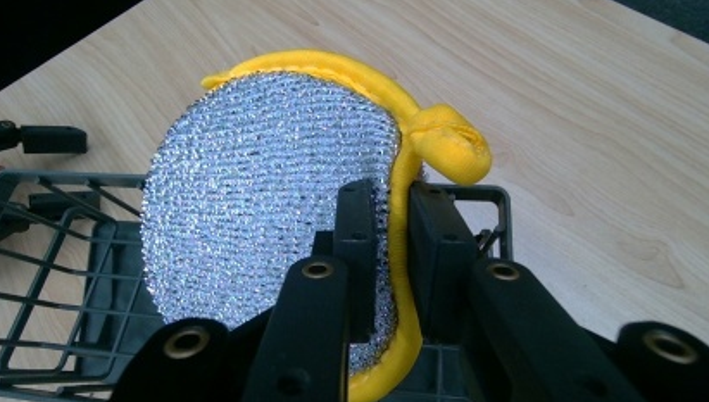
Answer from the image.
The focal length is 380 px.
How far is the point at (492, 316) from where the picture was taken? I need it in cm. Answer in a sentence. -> In this image, the depth of the point at (492, 316) is roughly 6.3 centimetres.
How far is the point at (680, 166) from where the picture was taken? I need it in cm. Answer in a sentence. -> In this image, the depth of the point at (680, 166) is roughly 23.8 centimetres.
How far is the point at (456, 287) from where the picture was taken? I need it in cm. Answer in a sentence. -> In this image, the depth of the point at (456, 287) is roughly 7.8 centimetres.
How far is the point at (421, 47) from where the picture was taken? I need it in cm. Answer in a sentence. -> In this image, the depth of the point at (421, 47) is roughly 31.0 centimetres.
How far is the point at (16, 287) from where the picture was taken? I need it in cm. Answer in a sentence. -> In this image, the depth of the point at (16, 287) is roughly 26.9 centimetres.
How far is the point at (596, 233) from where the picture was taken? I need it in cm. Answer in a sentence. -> In this image, the depth of the point at (596, 233) is roughly 22.8 centimetres.
